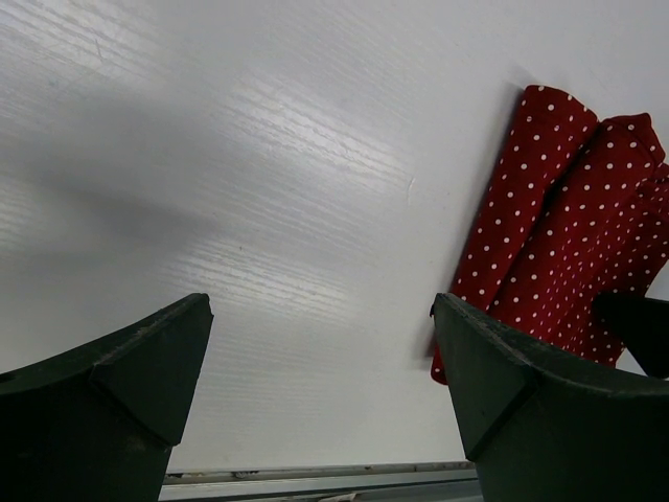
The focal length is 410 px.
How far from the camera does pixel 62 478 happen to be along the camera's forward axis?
2.84 inches

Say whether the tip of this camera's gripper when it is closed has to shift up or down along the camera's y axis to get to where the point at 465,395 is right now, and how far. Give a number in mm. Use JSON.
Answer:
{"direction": "down", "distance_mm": 24}

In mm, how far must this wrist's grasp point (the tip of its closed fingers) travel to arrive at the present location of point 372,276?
91

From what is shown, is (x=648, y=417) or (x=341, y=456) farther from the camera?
(x=341, y=456)

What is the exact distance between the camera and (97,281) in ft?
0.545

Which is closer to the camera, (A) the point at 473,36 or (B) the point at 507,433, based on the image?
(B) the point at 507,433

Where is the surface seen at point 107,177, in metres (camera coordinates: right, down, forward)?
(-0.089, -0.031, 0.156)

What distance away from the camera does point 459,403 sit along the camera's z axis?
0.124 metres

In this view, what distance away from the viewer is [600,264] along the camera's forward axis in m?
0.330

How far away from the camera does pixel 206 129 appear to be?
168mm

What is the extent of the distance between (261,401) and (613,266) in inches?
12.04

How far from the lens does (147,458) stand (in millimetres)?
101

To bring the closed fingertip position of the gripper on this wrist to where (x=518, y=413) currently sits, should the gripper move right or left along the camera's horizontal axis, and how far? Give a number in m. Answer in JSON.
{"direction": "right", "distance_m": 0.043}

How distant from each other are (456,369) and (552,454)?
2.21 inches

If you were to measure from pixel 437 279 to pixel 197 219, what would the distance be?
0.155 metres

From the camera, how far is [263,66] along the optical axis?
171 mm

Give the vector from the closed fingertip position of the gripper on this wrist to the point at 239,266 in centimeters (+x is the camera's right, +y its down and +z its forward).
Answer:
(-4.0, -1.2, 4.5)

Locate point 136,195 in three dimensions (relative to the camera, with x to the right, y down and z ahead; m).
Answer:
(-0.081, -0.025, 0.163)

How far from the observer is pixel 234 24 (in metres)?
0.160

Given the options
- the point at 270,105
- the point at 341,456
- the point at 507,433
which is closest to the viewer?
the point at 507,433

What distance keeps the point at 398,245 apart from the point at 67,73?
0.564ft

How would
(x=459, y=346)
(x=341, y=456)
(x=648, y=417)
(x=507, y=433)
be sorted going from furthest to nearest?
(x=341, y=456), (x=459, y=346), (x=507, y=433), (x=648, y=417)

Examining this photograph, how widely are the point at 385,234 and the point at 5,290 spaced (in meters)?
0.173

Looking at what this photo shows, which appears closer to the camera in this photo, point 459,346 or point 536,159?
point 459,346

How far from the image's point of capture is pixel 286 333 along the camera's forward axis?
220 millimetres

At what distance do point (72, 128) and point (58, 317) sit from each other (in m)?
0.075

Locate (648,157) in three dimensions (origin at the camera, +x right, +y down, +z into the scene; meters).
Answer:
(0.186, -0.059, 0.242)
